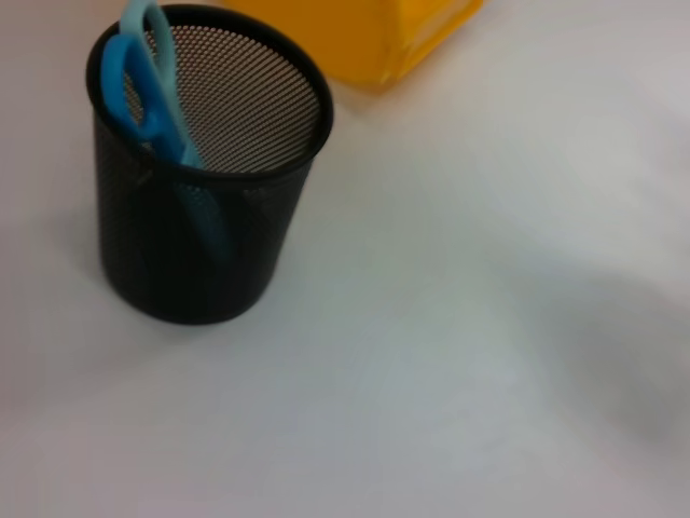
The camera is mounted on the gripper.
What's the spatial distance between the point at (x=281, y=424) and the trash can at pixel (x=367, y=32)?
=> 212 mm
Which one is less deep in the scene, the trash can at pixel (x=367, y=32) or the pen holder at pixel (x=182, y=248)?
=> the pen holder
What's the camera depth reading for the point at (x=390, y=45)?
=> 352 mm
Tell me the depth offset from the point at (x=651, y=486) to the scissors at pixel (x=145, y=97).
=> -77 mm
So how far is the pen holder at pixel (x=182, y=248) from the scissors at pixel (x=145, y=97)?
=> 56 mm
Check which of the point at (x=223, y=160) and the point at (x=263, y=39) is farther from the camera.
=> the point at (x=223, y=160)
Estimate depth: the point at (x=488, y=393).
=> 309 mm
